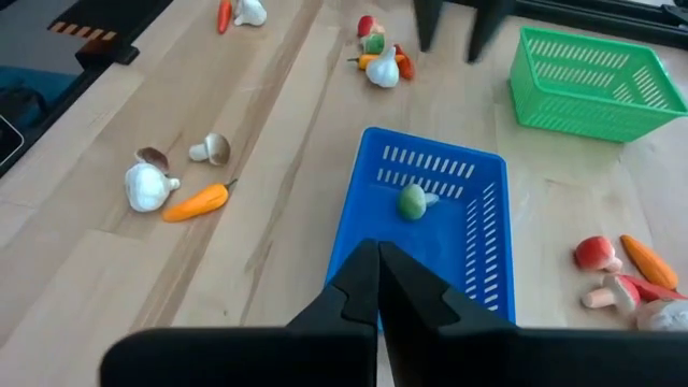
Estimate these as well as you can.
Depth reading at the orange carrot at pixel (658, 272)?
28.3 centimeters

Say which is nearer to the lens: the blue basket or the garlic bulb at pixel (383, 69).
The blue basket

From this photo, how wide is the garlic bulb at pixel (383, 69)?
3.5 centimeters

